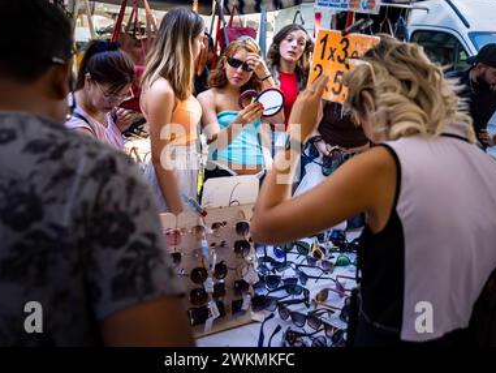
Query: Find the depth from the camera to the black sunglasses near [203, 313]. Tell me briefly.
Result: The black sunglasses near [203, 313] sit 2.49 meters from the camera.
